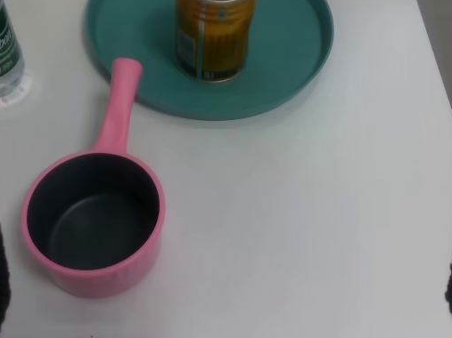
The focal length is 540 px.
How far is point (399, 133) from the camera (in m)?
0.454
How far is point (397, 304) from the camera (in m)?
0.369
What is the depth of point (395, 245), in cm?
39.4
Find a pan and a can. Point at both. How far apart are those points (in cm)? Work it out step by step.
Pan: pixel (95, 222), depth ≈ 38.2 cm
Can: pixel (215, 17), depth ≈ 40.8 cm
Offset in the image plane ≈ 17.4 cm
Depth offset = 40.8 − 38.2 = 2.6 cm
Total distance = √(offset in the image plane² + depth offset²) = √(17.4² + 2.6²) = 17.6 cm
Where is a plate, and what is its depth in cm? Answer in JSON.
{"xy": [126, 10], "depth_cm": 51.4}
